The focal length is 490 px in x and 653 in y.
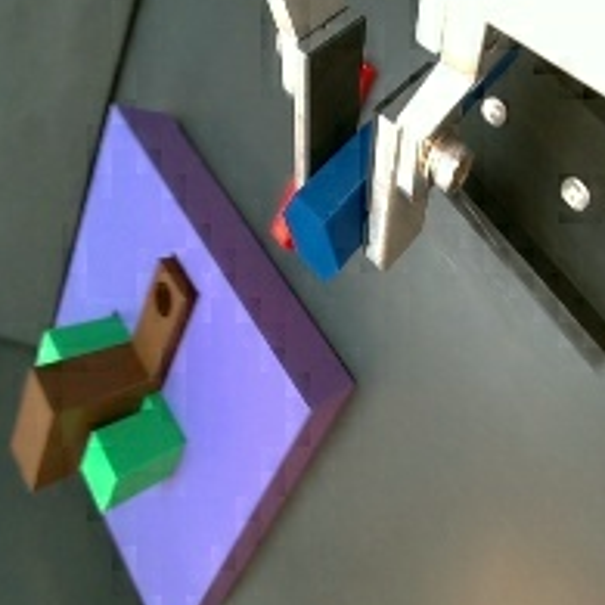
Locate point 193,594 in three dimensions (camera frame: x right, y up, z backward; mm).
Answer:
(-80, -162, -363)

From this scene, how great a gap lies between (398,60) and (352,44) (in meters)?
0.158

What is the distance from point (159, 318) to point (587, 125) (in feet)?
0.885

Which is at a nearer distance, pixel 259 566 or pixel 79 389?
pixel 79 389

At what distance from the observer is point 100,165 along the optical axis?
381 millimetres

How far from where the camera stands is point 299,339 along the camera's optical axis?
0.315 m

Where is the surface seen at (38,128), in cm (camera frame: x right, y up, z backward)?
(-24.2, 12.0, -45.4)

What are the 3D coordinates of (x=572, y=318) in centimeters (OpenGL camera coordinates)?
(11.3, -0.5, -19.7)

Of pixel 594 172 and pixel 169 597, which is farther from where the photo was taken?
pixel 169 597

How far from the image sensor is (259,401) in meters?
0.303

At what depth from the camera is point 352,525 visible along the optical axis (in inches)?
13.21

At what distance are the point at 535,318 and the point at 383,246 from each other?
0.153 metres

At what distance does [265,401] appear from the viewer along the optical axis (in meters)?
0.300

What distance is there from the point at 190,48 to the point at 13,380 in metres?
0.352

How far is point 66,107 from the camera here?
1.469ft

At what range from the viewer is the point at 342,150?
0.488 feet

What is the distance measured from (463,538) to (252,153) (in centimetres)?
24.1

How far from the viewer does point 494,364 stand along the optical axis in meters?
0.266

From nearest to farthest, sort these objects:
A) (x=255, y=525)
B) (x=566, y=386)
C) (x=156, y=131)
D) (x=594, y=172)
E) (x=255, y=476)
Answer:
1. (x=594, y=172)
2. (x=566, y=386)
3. (x=255, y=476)
4. (x=255, y=525)
5. (x=156, y=131)

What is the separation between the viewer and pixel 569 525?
0.250m

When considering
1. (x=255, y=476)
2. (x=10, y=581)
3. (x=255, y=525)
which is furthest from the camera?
(x=10, y=581)

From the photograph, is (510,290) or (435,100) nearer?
(435,100)

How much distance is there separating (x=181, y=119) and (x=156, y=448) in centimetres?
19.8
